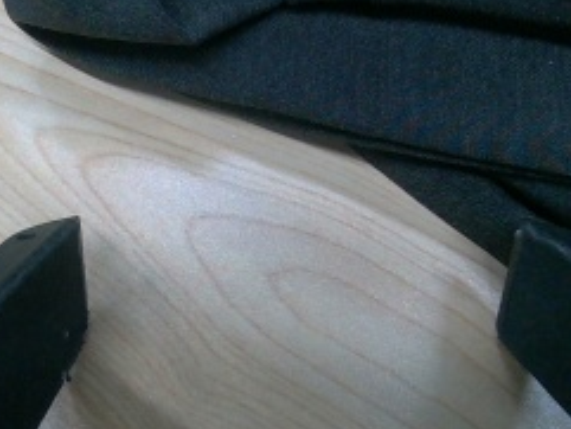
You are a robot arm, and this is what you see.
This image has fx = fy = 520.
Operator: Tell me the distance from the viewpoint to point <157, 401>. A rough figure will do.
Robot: Roughly 103 mm.
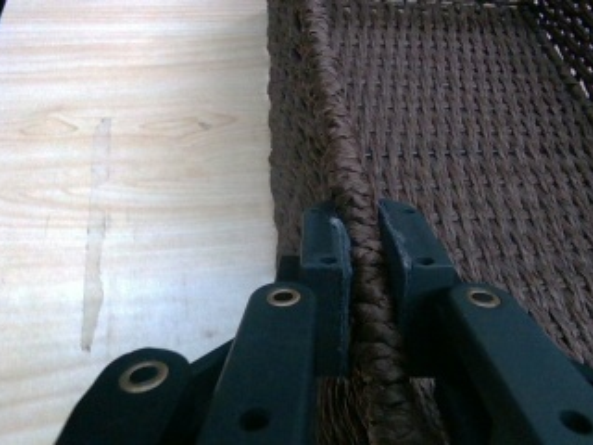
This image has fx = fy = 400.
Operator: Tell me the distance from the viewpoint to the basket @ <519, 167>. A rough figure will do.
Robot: Roughly 251 mm.
